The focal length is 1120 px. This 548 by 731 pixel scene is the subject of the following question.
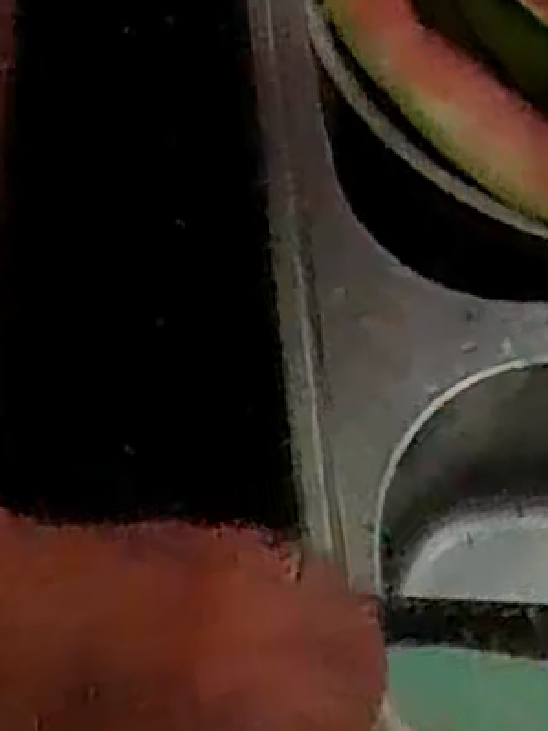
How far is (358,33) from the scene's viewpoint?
61.8 centimetres

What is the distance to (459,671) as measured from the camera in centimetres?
41.9

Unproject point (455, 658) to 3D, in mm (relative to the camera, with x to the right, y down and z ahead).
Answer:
(65, 102, 422)

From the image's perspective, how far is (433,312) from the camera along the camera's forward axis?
0.53m

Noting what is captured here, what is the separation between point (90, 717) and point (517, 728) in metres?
0.16

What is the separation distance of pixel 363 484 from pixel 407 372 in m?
0.05

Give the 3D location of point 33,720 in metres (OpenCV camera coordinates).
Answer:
(-0.063, 0.092, 0.320)

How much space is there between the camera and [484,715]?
41.0 centimetres

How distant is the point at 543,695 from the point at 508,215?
273 mm

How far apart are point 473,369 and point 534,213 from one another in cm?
12.9

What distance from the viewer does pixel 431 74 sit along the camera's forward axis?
2.069 feet

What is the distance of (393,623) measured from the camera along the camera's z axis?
0.43m

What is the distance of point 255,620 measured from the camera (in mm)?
334

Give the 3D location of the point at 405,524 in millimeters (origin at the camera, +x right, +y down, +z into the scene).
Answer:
(73, 85, 637)

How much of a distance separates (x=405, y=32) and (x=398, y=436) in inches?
10.24

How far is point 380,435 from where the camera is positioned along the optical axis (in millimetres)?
515

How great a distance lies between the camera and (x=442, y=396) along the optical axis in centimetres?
52.0
